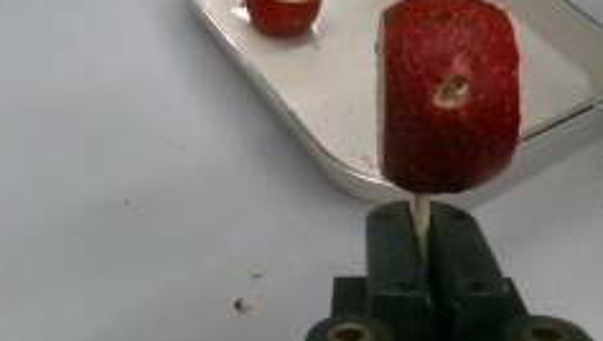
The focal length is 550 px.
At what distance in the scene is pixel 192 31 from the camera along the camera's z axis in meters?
0.228

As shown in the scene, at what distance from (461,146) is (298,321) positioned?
0.307 ft

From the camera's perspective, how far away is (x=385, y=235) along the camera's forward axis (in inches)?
3.52

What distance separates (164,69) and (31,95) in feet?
0.145

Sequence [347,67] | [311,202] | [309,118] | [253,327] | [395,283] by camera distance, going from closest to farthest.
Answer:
1. [395,283]
2. [253,327]
3. [311,202]
4. [309,118]
5. [347,67]

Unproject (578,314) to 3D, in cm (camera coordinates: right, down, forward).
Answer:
(8.4, 4.4, 15.7)

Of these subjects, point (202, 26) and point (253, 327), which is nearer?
point (253, 327)

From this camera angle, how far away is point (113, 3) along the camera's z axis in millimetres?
234

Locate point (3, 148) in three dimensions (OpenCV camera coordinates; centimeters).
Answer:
(-9.0, -0.6, 18.0)

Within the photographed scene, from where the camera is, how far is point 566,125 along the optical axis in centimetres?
18.8

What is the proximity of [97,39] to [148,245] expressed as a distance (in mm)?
96

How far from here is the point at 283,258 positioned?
0.531 ft

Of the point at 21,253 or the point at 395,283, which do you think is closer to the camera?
the point at 395,283

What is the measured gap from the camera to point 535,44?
0.246 m

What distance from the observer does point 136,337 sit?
0.143 meters

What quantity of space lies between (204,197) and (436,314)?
4.22 inches

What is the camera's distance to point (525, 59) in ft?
0.778
